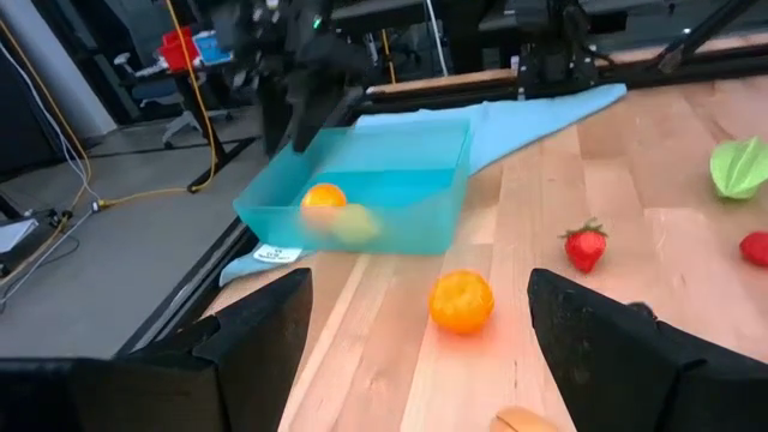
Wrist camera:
Seen from the wrist camera, the orange fruit at x=462, y=294 is offset from the fingertips by 0.047 m right.
Seen from the wrist camera, the strawberry at x=585, y=240 is offset from the fingertips by 0.156 m right.
The fingertips would come level with the strawberry at x=585, y=240 after a forward move of 0.206 m.
The up/down move of the end effector in its own frame that lines it up with the orange fruit at x=462, y=294 is 0.100 m down.
Projected onto the approach axis, the distance from the fingertips to the orange fruit at x=462, y=294 comes to 0.163 m.
